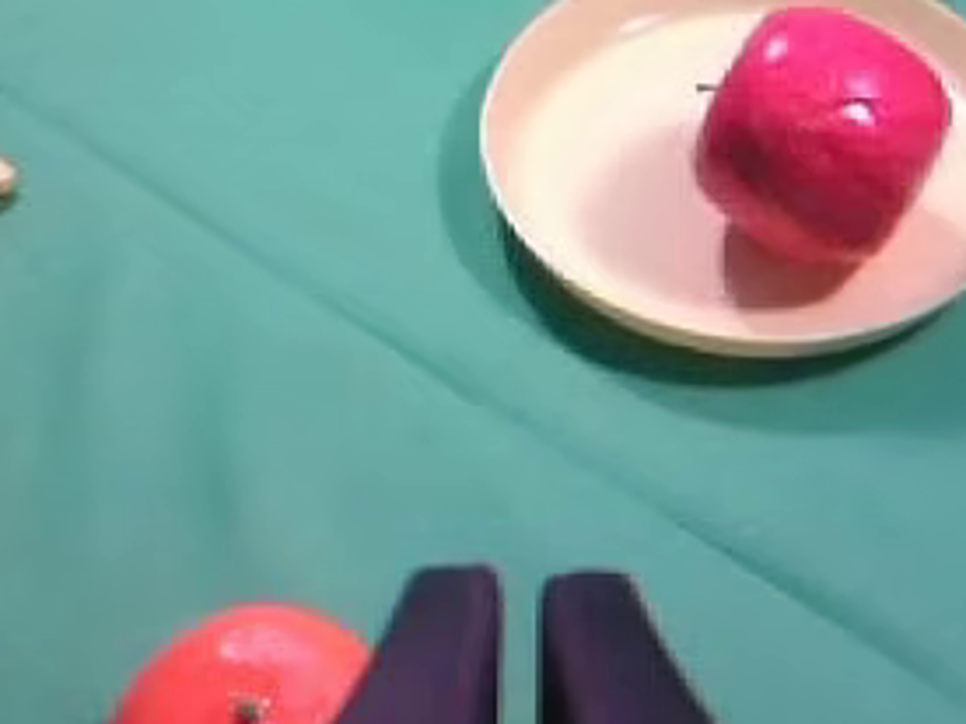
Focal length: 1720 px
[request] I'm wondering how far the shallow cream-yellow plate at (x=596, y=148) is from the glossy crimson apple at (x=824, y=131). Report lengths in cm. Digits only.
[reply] 11.0
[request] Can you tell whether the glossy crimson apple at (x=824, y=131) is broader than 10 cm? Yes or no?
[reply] No
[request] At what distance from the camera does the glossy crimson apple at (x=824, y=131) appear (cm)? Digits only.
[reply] 50.2
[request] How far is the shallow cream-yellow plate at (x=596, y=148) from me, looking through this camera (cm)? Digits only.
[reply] 59.4
